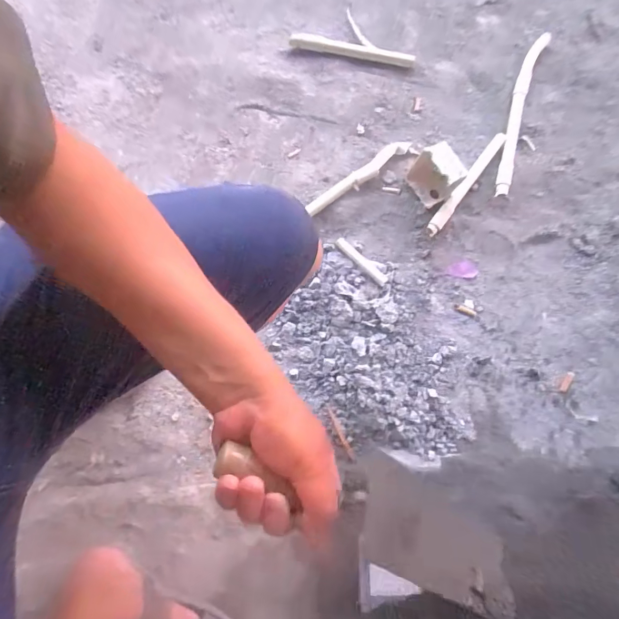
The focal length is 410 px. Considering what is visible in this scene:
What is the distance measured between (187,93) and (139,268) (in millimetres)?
666

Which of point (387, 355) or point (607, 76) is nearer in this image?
point (387, 355)

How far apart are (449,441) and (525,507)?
0.458 ft

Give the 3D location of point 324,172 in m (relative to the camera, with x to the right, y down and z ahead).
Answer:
(0.028, -0.253, 0.754)

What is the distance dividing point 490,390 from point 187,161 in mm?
678

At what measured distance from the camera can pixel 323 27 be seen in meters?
0.817

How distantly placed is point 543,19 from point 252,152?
605mm

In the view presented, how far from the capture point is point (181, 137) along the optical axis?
0.772 m

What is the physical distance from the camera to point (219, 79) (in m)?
0.822

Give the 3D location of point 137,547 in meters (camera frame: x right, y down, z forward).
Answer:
(-0.253, 0.349, 0.598)

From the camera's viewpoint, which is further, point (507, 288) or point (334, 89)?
point (334, 89)

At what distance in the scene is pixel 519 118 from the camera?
73.8 centimetres

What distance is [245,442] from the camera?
298 mm

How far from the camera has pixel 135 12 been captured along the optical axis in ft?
2.797

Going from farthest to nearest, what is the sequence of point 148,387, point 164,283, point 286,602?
point 148,387, point 286,602, point 164,283

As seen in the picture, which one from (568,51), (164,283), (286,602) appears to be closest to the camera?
(164,283)

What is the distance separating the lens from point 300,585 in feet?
1.902

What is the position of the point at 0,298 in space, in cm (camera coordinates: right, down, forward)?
(-26.4, -1.0, 34.9)

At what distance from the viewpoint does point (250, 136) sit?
78.7cm

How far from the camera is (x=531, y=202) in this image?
73.4 cm

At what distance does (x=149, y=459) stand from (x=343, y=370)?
13.37 inches

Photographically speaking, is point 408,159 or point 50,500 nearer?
point 50,500

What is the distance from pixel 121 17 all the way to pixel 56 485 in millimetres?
909
